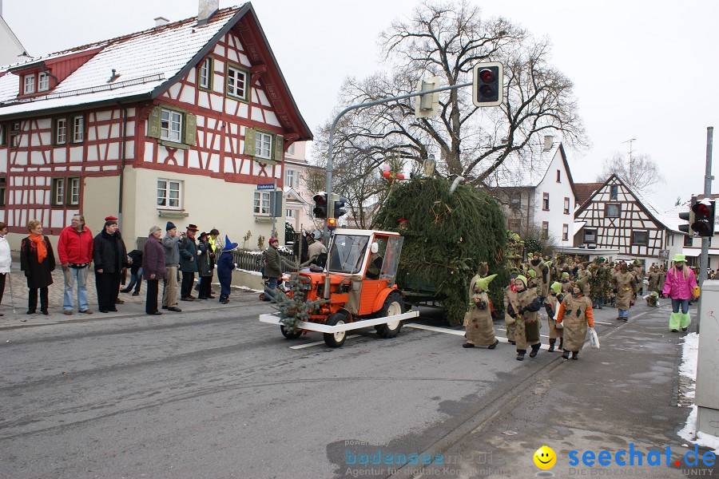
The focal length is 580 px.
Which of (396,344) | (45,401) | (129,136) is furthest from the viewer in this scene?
(129,136)

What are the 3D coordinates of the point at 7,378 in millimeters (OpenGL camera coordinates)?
(-4199, -1663, -6922)

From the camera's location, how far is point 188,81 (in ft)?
73.6

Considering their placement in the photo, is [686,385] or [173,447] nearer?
[173,447]

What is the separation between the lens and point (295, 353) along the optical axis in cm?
920

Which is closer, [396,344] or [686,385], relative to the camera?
[686,385]

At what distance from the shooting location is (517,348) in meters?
9.69

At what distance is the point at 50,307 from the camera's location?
12586 mm

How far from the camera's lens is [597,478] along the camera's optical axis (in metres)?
4.76

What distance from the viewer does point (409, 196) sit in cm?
1301

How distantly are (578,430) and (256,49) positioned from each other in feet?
73.3

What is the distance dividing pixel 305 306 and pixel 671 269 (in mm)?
9585

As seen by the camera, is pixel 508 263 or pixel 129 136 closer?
pixel 508 263

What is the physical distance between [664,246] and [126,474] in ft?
197

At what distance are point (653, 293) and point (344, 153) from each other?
1725cm

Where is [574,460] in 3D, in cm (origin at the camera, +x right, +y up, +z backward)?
(192, -197, -516)

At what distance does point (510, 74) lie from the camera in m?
32.8

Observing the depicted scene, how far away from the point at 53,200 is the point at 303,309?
1841cm

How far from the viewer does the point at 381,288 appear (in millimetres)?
11086

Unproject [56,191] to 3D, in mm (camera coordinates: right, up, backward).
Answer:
(-12396, 1976, -23719)

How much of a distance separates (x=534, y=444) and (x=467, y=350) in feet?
15.6

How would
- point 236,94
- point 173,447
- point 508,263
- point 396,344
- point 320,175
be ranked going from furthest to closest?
point 320,175 → point 236,94 → point 508,263 → point 396,344 → point 173,447

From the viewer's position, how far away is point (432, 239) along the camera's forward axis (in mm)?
12539
